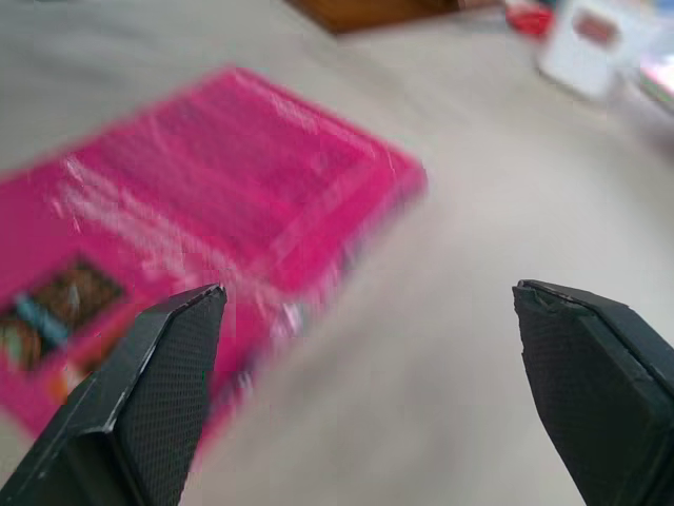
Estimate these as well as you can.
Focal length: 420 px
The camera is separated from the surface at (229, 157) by 22.0 cm.
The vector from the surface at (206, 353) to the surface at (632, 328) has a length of 8.1 cm.
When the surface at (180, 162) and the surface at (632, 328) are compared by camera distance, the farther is the surface at (180, 162).
